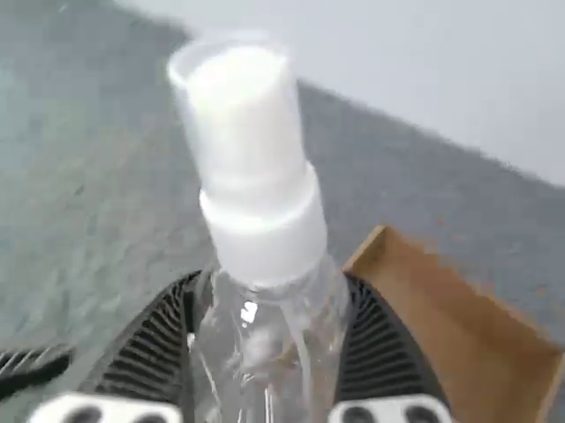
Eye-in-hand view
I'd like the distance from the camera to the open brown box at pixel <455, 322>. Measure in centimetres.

Roughly 34.8 centimetres.

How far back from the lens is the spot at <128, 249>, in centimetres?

Close to 35.9 centimetres.

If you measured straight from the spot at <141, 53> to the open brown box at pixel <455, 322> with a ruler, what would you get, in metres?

I'd say 0.501 metres.

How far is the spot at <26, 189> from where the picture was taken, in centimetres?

Its depth is about 38.8 centimetres.

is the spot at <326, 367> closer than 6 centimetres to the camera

Nope.

